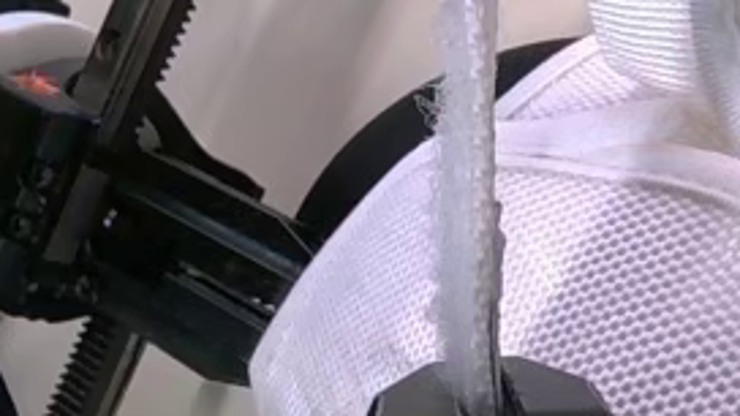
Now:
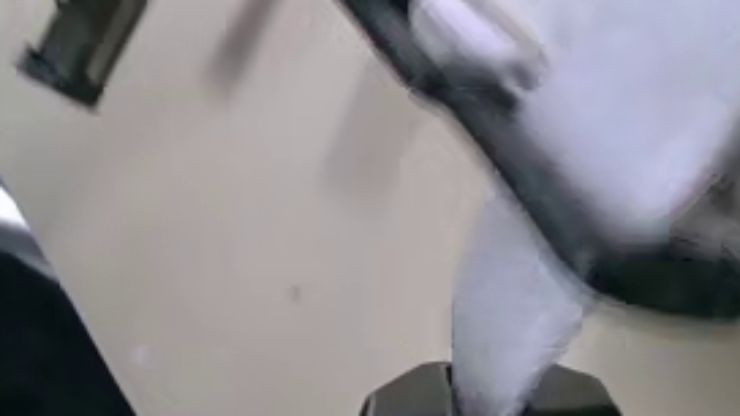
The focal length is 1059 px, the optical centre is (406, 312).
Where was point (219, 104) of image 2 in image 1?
out of view
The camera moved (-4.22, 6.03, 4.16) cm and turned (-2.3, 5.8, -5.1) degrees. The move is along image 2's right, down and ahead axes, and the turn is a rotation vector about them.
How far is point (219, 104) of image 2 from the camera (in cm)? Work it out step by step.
Same point in image 1: out of view, so can't triangulate
Depth by eye: about 22.1 cm
